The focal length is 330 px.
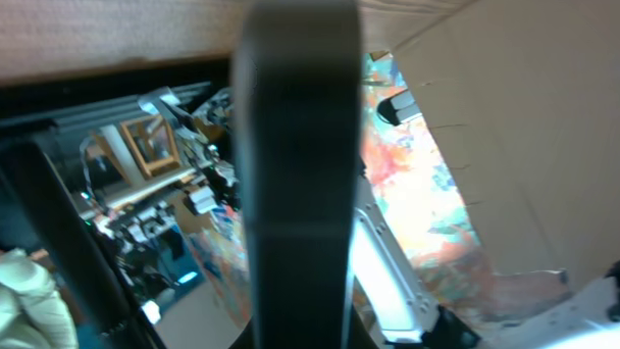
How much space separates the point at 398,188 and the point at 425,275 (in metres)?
0.793

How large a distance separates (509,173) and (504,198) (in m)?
0.065

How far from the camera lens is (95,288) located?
0.683 ft

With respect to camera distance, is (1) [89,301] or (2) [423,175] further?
(2) [423,175]

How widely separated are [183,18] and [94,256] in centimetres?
16.1

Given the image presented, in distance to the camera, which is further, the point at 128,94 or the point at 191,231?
the point at 191,231

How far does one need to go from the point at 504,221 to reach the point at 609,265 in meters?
0.212

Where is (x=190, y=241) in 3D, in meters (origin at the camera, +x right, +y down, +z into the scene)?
(-1.478, 0.823, 4.067)

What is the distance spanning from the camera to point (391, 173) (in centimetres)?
252.3

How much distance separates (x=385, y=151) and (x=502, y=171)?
172.2cm

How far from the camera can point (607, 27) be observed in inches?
22.65

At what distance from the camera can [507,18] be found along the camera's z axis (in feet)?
2.131

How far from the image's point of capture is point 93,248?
0.214 metres

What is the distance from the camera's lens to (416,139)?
2.338m

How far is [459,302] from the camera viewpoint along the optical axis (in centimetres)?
266.3

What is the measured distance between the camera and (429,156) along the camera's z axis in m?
2.338

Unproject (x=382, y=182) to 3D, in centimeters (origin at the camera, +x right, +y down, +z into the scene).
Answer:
(56.7, 5.9, 258.1)

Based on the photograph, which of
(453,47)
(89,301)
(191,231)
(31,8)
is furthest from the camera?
(191,231)

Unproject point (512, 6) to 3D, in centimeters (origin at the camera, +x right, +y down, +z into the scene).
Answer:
(39.5, -32.7, 63.8)

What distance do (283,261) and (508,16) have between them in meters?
0.783

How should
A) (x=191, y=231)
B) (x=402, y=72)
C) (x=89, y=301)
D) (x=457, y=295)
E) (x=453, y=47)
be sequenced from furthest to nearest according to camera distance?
1. (x=191, y=231)
2. (x=457, y=295)
3. (x=402, y=72)
4. (x=453, y=47)
5. (x=89, y=301)

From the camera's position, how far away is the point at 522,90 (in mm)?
680

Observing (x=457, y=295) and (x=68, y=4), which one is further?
(x=457, y=295)
